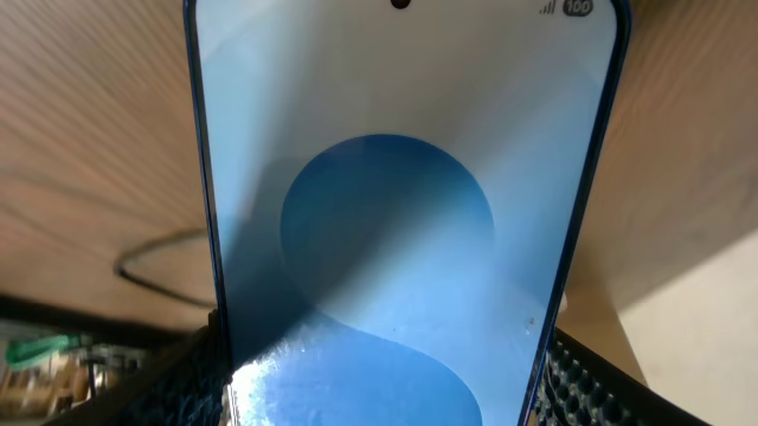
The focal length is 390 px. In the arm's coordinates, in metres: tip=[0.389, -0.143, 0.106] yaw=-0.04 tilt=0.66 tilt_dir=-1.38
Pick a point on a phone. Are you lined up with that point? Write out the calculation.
Phone: at (400, 116)
Spot straight below the gripper: (378, 349)
Gap right in the picture ≈ 0.009 m
Gap up in the picture ≈ 0.046 m
Picture right, in the arm's axes = (cos(yaw), sin(yaw)) = (cos(-0.04), sin(-0.04)) = (0.999, -0.040)
Picture up, in the arm's axes = (-sin(yaw), cos(yaw)) = (0.040, 0.999)
Move = gap right × picture right + gap up × picture up = 0.009 × (0.999, -0.040) + 0.046 × (0.040, 0.999) = (0.011, 0.046) m
Goal = tip + move = (0.389, -0.143) + (0.011, 0.046) = (0.400, -0.097) m
Distance to move = √(0.011² + 0.046²) = 0.047 m
Lined up (within 0.02 m)? 0.047 ≥ 0.02, so no
